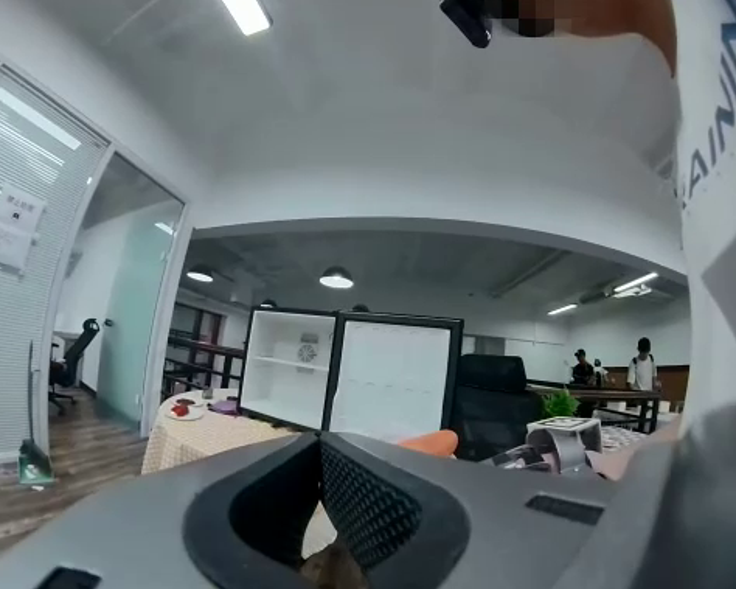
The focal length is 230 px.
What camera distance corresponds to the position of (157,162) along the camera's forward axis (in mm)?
1378

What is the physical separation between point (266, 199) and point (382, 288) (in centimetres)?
268.3

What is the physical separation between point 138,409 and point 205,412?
1528mm

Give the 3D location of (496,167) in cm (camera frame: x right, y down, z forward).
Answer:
(104.6, -101.8, 173.4)

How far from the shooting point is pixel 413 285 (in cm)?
421.3

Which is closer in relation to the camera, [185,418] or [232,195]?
[185,418]

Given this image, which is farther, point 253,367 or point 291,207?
point 291,207

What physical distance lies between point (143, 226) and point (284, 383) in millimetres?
2372

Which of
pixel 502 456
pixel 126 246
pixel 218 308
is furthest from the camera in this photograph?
pixel 218 308

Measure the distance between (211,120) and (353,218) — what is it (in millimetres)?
1972

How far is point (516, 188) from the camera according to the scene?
168.2 centimetres

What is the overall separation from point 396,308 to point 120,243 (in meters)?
4.110

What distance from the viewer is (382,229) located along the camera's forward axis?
1.853 m

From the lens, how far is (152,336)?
143.9 centimetres

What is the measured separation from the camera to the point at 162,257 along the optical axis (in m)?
1.616

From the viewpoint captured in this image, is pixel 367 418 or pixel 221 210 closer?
pixel 367 418

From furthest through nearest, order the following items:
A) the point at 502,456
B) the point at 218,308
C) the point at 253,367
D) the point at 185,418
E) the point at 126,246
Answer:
the point at 218,308 > the point at 126,246 > the point at 253,367 > the point at 185,418 > the point at 502,456

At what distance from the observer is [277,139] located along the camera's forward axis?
2.078 metres

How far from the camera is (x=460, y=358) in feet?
2.181

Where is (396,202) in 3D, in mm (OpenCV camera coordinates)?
(226, -685, 1742)

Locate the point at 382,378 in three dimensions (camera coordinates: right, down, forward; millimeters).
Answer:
(49, 250, 681)

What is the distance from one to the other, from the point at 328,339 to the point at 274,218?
1.336 meters

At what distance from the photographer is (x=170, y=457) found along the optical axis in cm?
42.4
